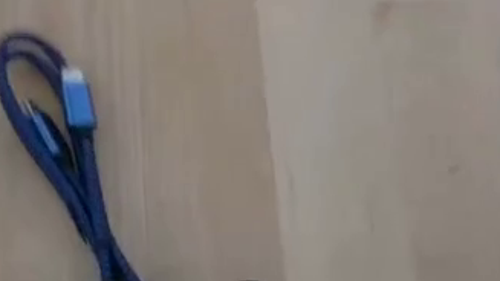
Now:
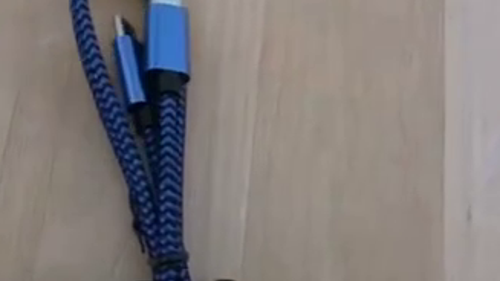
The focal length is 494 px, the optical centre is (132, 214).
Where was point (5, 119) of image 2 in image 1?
out of view
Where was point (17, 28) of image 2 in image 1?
out of view
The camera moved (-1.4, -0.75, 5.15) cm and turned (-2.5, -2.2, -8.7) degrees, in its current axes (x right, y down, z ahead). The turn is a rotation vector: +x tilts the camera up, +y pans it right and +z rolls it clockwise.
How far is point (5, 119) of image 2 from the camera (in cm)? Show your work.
Match in image 1: out of view, so can't triangulate
Estimated depth: about 10.0 cm
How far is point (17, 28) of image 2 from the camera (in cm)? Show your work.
Match in image 1: out of view, so can't triangulate
Estimated depth: about 10.3 cm
